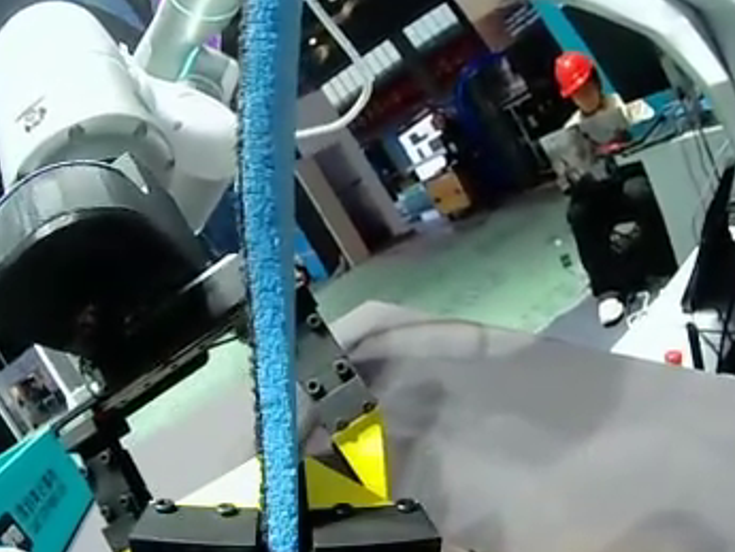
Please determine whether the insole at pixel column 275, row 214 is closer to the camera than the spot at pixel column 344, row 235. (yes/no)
yes
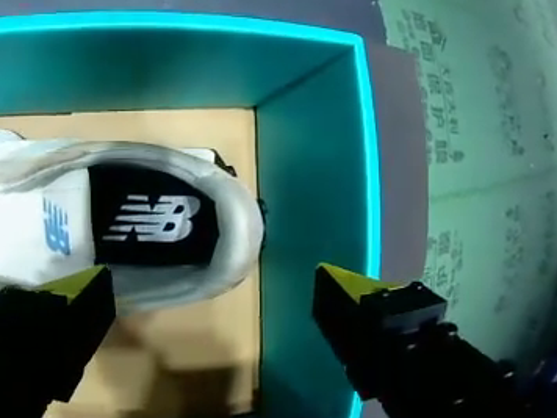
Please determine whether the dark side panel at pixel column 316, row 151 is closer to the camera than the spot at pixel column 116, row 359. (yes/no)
yes
